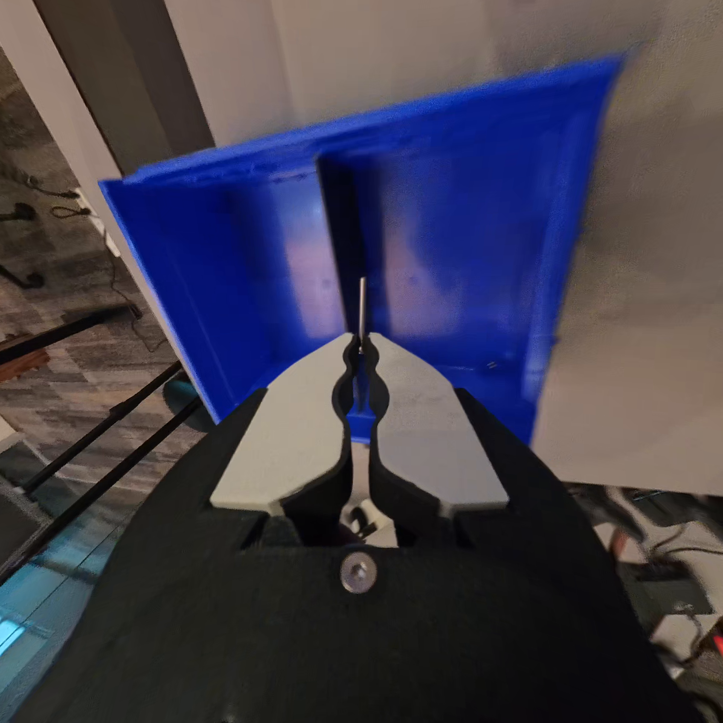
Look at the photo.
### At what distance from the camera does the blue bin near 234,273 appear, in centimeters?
Somewhere near 30.5 centimeters.

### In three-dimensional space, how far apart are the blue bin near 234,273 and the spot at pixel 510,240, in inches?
They're about 10.0 inches apart.

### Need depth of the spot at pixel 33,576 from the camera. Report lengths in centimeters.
Approximately 368.5 centimeters.

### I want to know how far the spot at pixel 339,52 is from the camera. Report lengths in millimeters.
It's 208 millimeters away.

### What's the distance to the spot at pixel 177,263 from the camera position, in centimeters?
It's roughly 24.8 centimeters from the lens.

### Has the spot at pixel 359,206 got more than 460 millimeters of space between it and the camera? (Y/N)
N

